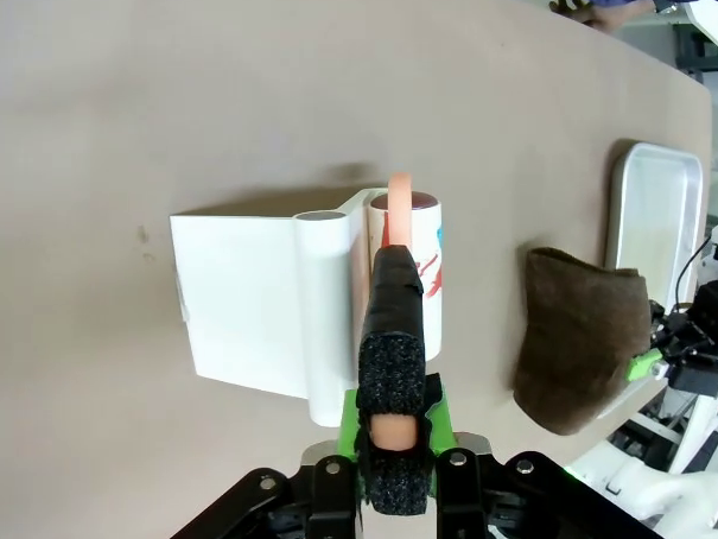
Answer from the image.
[request] The white plastic stand at (255, 298) or the point at (500, 227): which one is nearer the camera?
[reply] white plastic stand at (255, 298)
[request] Which of the point at (50, 500) and the point at (696, 224) is at the front, depth-wise?
[reply] point at (50, 500)
[request] How far away from the viewer does the point at (55, 372) sit (cm)? Roughly is fine. Just the number.
[reply] 21
[request] Is the point at (472, 71) less than 59 cm from the camera? Write 1 for yes and 0 for no.
[reply] 1
[request] Tell me how far into the scene the point at (580, 285) sits, measured from the camera. [cm] Roughly is fine. Just the number.
[reply] 33
[request] What is the depth value of the point at (340, 278) (cm)? Roughly is fine. Just the number.
[reply] 19
[request] What is the distance between the white plastic stand at (255, 298) and the point at (50, 500), measured point to point (cm)? Roughly is fine. Just the number.
[reply] 23
